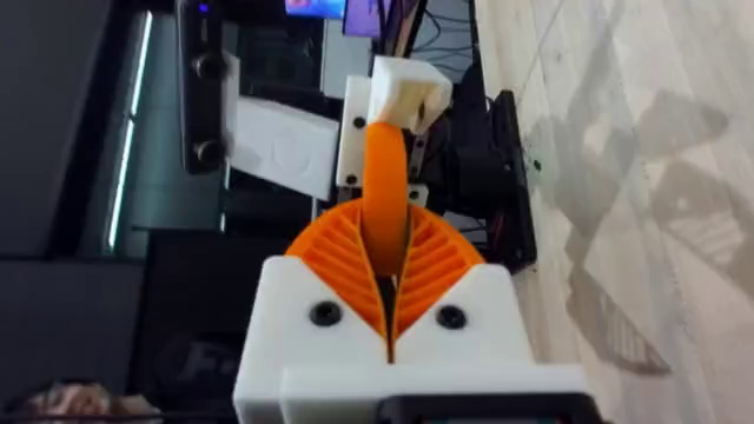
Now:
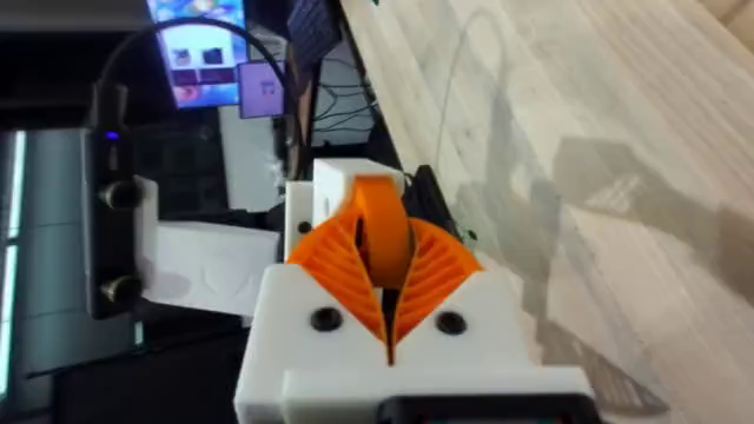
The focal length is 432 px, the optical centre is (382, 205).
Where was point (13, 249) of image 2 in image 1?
[132, 122]
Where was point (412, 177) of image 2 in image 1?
[492, 101]
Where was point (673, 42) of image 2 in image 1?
out of view
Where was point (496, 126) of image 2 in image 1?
[590, 51]
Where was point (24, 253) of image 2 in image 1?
[141, 130]
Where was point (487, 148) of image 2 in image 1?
[574, 76]
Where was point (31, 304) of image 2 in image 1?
[139, 175]
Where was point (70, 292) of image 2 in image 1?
[170, 172]
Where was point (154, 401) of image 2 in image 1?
[223, 275]
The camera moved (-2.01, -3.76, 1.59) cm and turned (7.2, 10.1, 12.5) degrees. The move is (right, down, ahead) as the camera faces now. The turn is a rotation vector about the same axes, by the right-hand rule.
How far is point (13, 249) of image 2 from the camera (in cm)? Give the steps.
Same point in image 1: (132, 122)
Lens distortion: small
With the camera's turn undone = (132, 122) rotated by (-7.2, -10.1, -12.5) degrees = (13, 241)
Shift in y = 241 - 249 = -8 px, too small to triangulate
Estimated depth ≈ 275.0 cm
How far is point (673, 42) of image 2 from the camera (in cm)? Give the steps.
Same point in image 1: out of view, so can't triangulate
Estimated depth ≈ 21.8 cm
